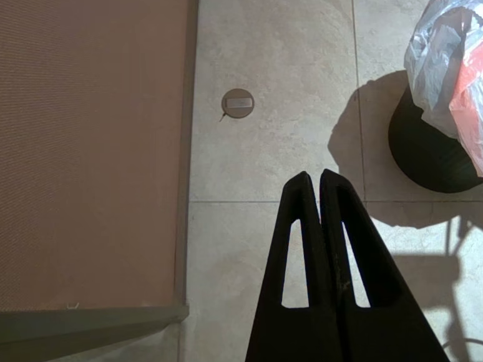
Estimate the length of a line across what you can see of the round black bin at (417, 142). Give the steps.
True span ~ 17.5 cm
Endpoints: (393, 115), (462, 191)
Apparent span = sqrt((462 - 393)**2 + (191 - 115)**2) = 103 px
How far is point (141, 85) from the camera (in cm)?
48.7
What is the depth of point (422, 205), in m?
0.716
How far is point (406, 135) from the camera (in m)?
0.659
